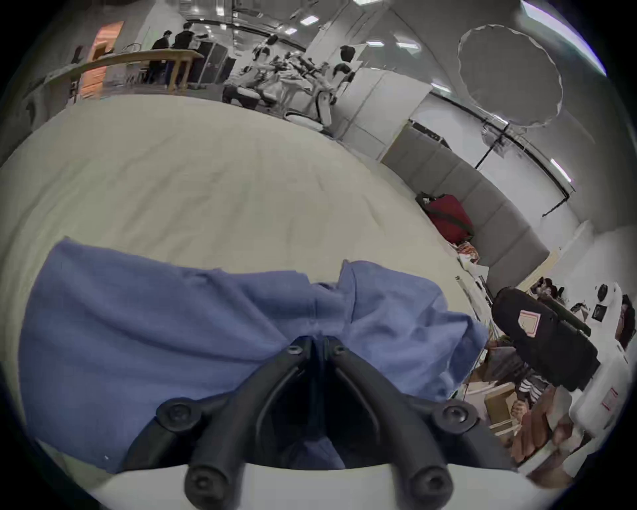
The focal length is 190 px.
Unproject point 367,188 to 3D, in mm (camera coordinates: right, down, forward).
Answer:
(147, -202, 530)

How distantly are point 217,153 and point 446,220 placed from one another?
0.847 metres

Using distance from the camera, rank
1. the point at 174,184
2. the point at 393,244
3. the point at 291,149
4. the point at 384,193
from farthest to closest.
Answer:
the point at 384,193 → the point at 291,149 → the point at 393,244 → the point at 174,184

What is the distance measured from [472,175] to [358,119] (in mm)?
2750

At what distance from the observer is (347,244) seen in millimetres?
266

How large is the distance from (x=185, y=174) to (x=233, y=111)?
0.584 metres

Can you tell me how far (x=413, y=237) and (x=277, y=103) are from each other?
4641 millimetres

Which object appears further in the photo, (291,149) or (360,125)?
(360,125)

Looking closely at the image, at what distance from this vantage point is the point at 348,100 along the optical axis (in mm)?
2725

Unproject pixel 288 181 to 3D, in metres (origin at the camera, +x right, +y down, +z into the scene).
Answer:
(-0.053, -0.129, 0.310)

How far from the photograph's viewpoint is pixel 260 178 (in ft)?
0.901

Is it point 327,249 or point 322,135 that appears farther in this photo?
point 322,135

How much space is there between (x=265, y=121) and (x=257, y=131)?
0.206 meters

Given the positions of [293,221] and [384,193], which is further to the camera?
[384,193]

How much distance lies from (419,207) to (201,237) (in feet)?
2.895

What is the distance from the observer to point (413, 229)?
0.496 m

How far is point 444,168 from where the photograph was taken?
0.787 m

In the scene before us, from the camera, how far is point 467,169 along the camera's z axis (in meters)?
0.687

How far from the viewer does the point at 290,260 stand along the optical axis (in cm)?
19.3

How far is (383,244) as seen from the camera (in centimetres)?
32.6

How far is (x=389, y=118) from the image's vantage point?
2190 millimetres

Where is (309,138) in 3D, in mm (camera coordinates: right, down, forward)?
(-39, -478, 673)

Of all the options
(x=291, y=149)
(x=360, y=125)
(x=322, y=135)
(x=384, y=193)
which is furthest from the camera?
(x=360, y=125)
